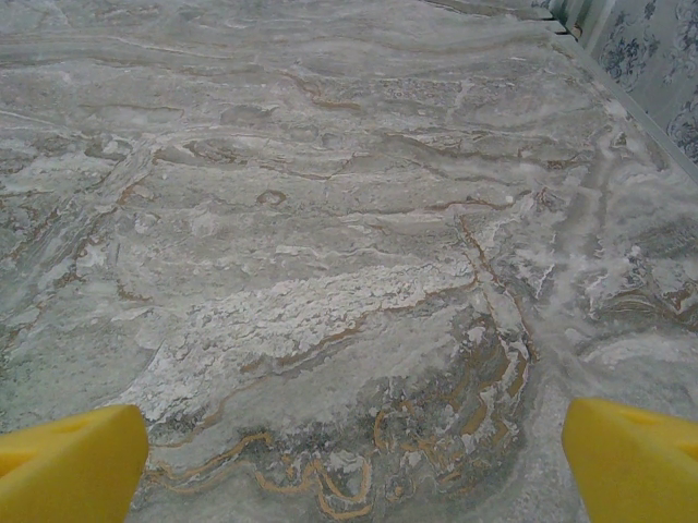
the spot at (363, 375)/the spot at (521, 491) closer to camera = the spot at (521, 491)
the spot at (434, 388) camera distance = 160 millimeters
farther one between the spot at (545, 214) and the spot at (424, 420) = the spot at (545, 214)
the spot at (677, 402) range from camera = 158 millimeters
